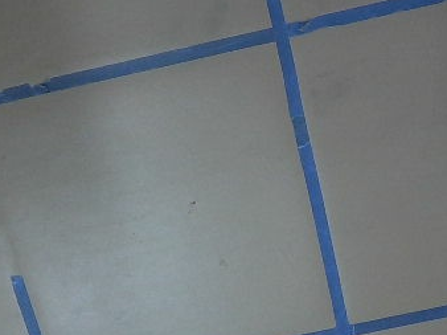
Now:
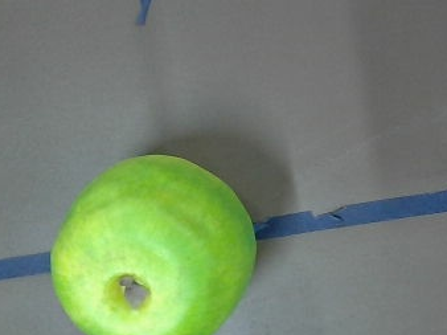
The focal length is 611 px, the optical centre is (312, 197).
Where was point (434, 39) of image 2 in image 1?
out of view
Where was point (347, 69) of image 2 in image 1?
out of view
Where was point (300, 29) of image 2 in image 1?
out of view
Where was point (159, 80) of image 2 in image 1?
out of view
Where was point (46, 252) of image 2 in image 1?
out of view
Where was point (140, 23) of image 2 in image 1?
out of view
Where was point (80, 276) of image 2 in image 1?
out of view
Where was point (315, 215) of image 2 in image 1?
[31, 86]
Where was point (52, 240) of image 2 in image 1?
out of view
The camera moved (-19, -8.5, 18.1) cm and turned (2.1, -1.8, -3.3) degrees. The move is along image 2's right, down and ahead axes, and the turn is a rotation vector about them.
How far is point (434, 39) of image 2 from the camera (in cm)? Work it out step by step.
Match in image 1: out of view, so can't triangulate
Depth ≈ 26.4 cm
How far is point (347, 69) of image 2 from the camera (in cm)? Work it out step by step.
Match in image 1: out of view, so can't triangulate
Depth ≈ 26.8 cm
